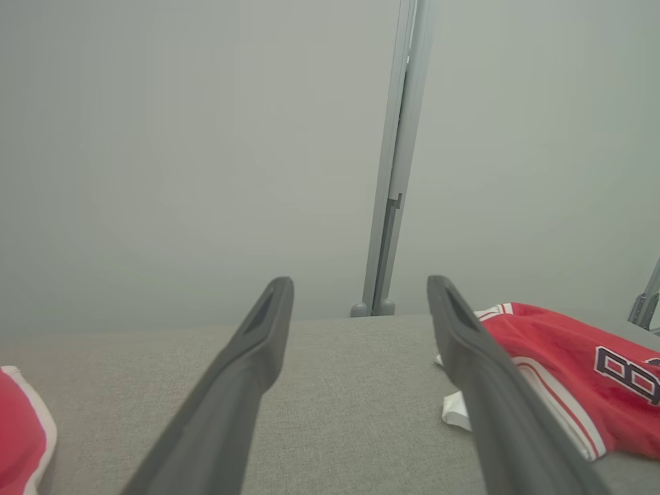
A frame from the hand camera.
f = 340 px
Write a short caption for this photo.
Gripper over a grey surface with red clothing
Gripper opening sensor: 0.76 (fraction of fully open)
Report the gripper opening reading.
0.76 of fully open
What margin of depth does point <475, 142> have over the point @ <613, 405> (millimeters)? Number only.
461
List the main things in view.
Gripper fingers, red and white fabric, grey surface, pale panels, metal poles
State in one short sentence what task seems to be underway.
The gripper seems to be handling or folding red and white clothing.
